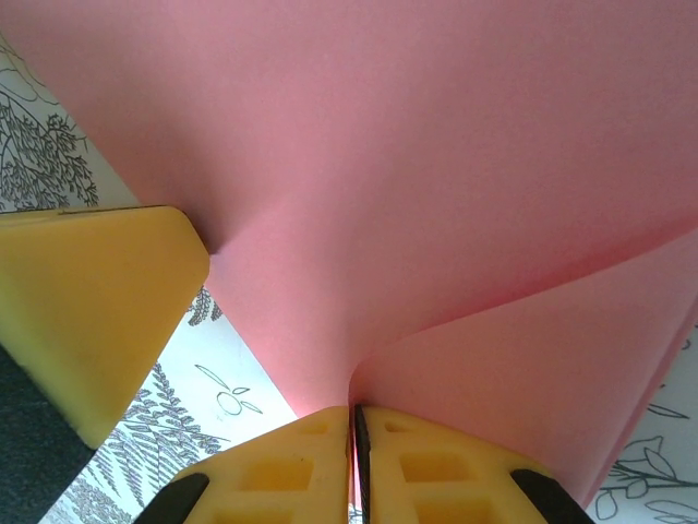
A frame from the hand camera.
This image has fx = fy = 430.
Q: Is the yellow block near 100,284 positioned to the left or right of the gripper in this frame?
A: left
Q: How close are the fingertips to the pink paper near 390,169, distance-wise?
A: around 0.057m
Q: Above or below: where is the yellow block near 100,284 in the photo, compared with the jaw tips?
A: above
